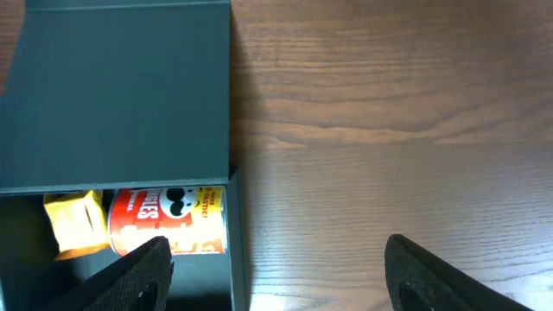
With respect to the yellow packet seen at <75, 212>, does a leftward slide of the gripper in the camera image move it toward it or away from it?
toward it
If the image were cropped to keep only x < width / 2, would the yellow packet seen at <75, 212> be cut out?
no
